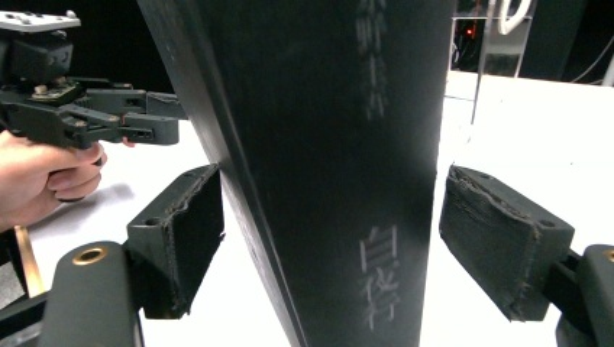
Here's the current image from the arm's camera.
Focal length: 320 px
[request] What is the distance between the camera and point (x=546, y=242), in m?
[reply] 0.07 m
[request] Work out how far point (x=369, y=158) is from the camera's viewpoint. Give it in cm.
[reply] 6 cm
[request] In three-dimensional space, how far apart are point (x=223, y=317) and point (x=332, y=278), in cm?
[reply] 15 cm
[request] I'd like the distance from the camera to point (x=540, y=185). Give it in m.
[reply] 0.24 m
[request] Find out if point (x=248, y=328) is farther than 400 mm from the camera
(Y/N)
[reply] N
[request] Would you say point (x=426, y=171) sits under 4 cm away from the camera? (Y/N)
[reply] N
